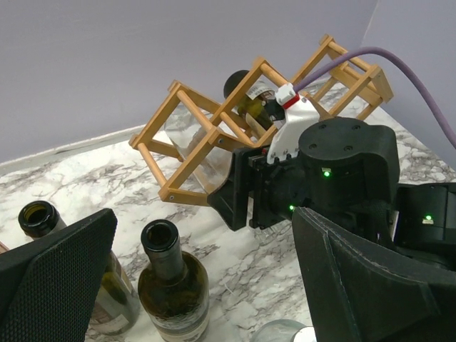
Input: Robot self-check: advance 0.16 metres in gripper direction; still short of the dark wine bottle @ (260,93)? Answer yes or no.
Output: yes
Input: how far left or right do the fingers have to go to be in line with the dark wine bottle @ (260,93)
Roughly is fine. Reply in plain English.
Output: It comes to 0.08 metres to the right.
